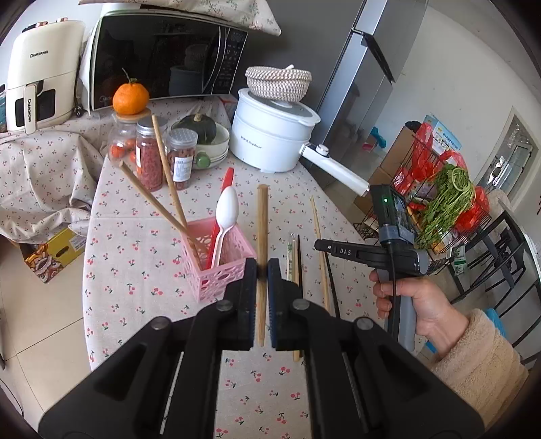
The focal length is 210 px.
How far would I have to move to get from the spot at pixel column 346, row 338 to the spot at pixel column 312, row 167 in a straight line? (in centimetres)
about 75.6 centimetres
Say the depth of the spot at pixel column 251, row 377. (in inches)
about 8.3 inches
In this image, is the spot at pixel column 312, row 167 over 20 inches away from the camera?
yes
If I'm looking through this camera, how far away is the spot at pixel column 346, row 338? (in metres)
about 0.061 metres
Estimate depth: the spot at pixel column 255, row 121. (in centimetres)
about 46.3 centimetres
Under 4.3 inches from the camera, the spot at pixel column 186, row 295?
no
